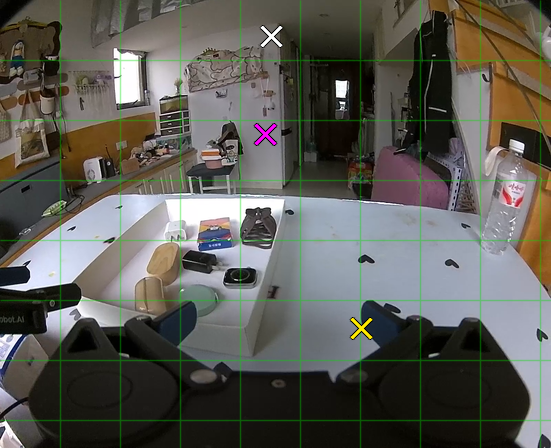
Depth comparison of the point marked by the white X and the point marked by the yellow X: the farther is the point marked by the white X.
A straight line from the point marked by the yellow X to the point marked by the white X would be 9.7ft long.
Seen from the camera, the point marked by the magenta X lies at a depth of 8.9ft.
